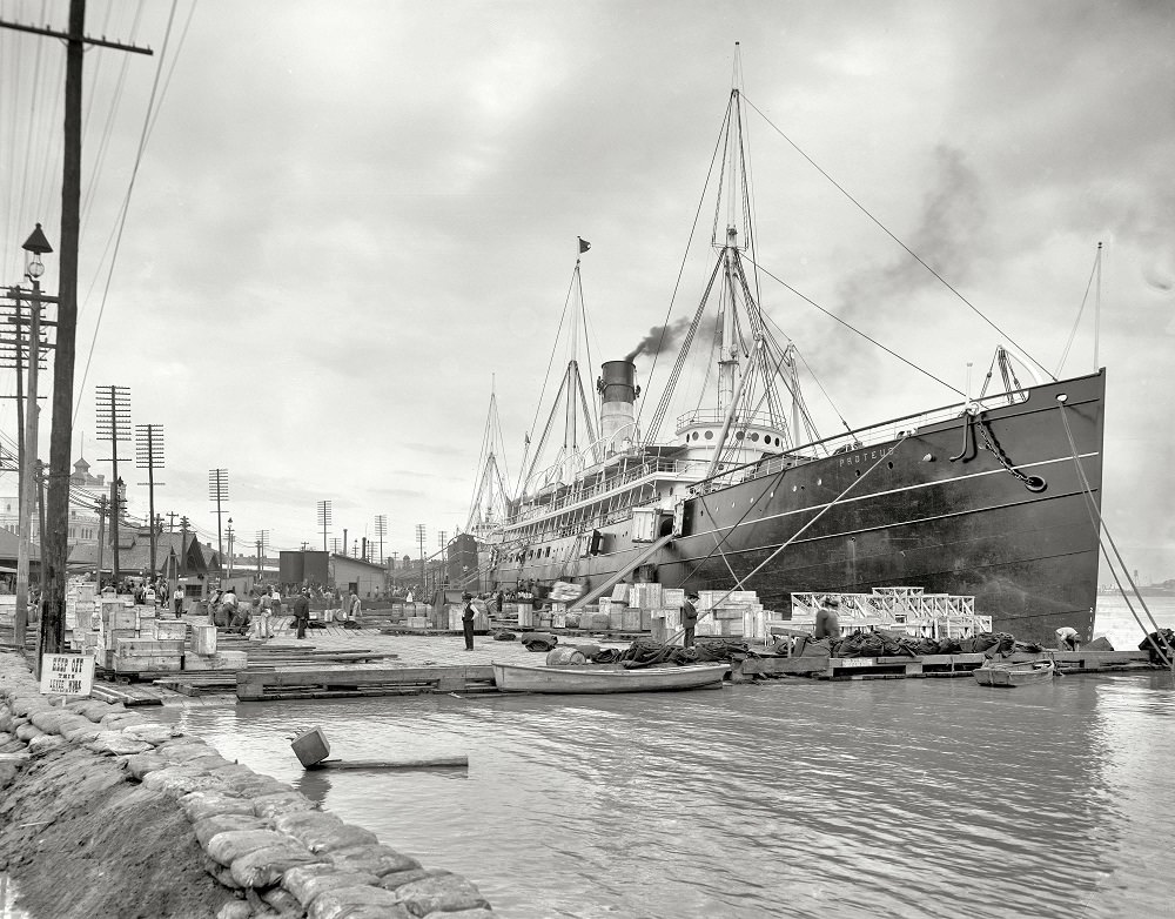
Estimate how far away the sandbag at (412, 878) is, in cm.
461.3
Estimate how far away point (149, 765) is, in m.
7.168
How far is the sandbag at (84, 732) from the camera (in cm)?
889.8
